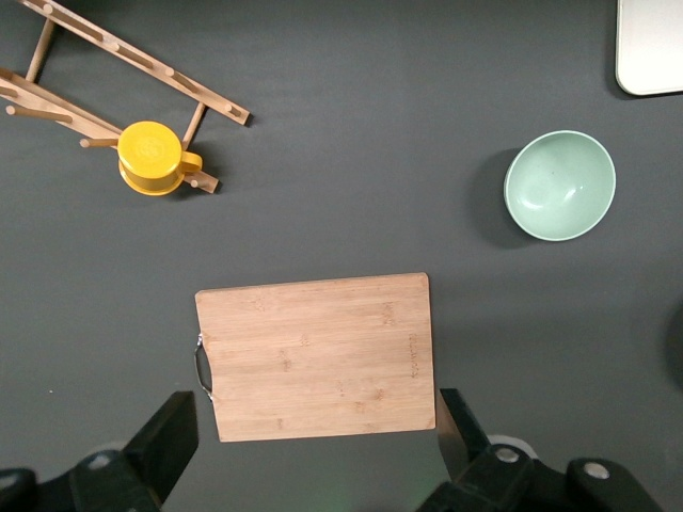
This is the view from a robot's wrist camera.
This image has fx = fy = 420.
Suppose a sheet of paper hides the photo's right half. Would most of the pale green bowl at (560, 180) be hidden?
yes

Suppose the image is mirrored so that its top and bottom trade places. Is the pale green bowl at (560, 180) then on the right or left side?
right

